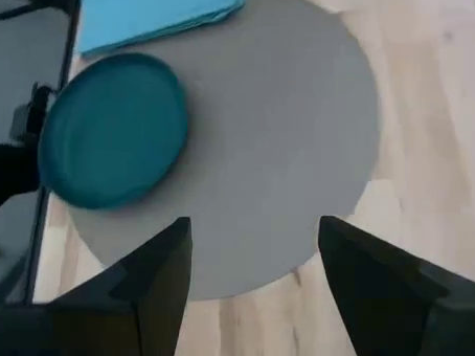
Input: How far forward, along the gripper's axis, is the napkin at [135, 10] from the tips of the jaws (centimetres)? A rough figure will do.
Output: 42cm.
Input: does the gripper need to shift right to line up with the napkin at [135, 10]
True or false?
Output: False
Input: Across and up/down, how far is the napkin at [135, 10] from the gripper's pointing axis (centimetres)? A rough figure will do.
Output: 13cm to the left, then 10cm up.
